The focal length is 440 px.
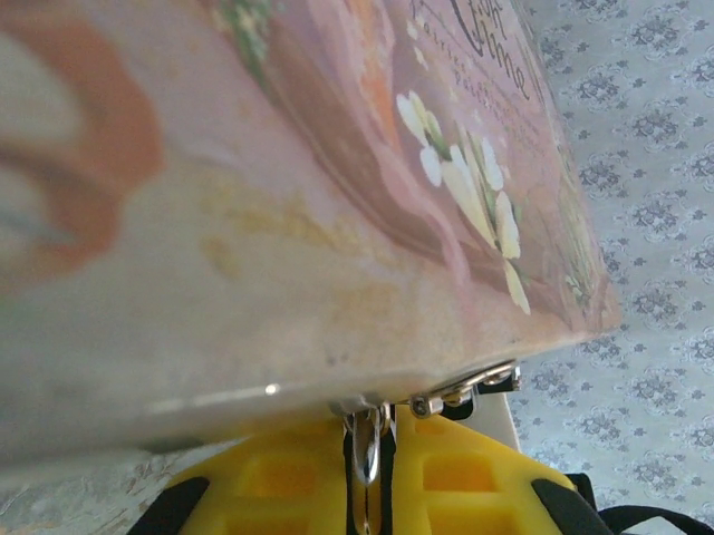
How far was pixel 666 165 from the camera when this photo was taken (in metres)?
1.44

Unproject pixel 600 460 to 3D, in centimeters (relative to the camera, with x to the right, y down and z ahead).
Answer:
(84.8, 68.6, 154.0)

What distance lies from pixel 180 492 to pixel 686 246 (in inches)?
69.18

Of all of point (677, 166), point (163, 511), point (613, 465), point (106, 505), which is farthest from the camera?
point (613, 465)

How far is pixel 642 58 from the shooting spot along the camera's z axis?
1450mm

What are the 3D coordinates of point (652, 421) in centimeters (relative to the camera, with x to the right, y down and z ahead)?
(99.4, 52.8, 148.6)

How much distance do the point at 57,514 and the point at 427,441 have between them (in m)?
0.14

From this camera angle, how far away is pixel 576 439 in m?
1.57

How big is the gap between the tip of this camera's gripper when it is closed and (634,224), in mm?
1675

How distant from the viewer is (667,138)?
4.702ft

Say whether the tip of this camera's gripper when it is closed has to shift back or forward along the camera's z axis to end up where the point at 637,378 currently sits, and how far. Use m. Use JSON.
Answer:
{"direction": "forward", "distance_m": 1.403}

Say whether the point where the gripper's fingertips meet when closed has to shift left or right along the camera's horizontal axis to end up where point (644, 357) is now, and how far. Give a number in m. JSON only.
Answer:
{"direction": "right", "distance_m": 0.965}

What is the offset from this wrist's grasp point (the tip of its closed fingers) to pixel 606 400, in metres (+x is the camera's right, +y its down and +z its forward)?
(0.859, 0.433, 1.437)

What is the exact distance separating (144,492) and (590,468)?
1.77 metres

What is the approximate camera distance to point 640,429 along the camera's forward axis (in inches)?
58.92

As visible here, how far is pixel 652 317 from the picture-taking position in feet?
4.83

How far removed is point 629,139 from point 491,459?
1723 mm

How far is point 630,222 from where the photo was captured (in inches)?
58.26

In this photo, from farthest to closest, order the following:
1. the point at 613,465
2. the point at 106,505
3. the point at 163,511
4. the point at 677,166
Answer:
the point at 613,465
the point at 677,166
the point at 106,505
the point at 163,511

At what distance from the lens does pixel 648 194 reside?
1458 millimetres

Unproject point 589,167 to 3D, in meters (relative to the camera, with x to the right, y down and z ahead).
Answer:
(0.792, -0.351, 1.516)

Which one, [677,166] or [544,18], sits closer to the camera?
[677,166]

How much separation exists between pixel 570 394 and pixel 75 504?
1.70 metres

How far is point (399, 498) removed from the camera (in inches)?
2.30

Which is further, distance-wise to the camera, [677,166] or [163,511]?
[677,166]

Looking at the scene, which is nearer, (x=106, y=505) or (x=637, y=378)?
(x=106, y=505)
